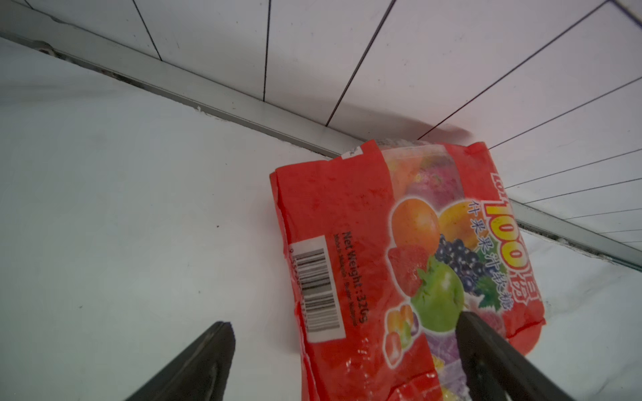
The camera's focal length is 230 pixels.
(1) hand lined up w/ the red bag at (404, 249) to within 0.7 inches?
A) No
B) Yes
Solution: A) No
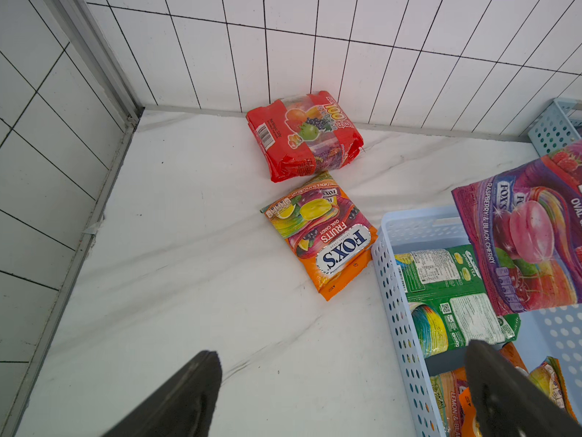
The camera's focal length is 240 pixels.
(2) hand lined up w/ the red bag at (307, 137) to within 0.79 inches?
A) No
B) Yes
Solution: A) No
